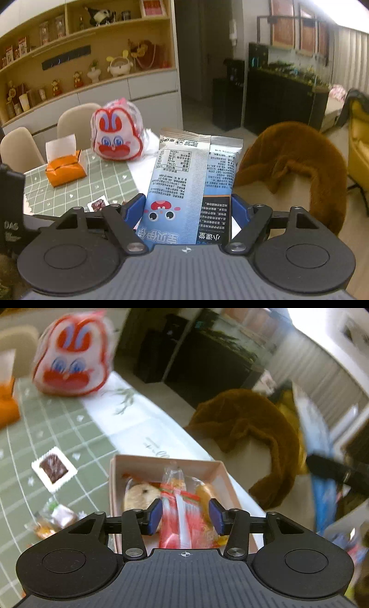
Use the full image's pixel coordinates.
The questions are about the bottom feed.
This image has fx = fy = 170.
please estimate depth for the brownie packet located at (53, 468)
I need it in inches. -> 9.0 inches.
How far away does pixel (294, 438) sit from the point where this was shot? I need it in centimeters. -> Estimated at 55.9 centimeters.
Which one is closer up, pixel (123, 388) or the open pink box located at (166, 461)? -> Closer: the open pink box located at (166, 461)
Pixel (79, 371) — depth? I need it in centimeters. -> Approximately 30.0 centimeters.
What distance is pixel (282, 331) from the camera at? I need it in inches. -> The camera is 80.9 inches from pixel (282, 331).
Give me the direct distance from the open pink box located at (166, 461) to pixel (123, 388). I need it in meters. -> That's roughly 0.294 meters.
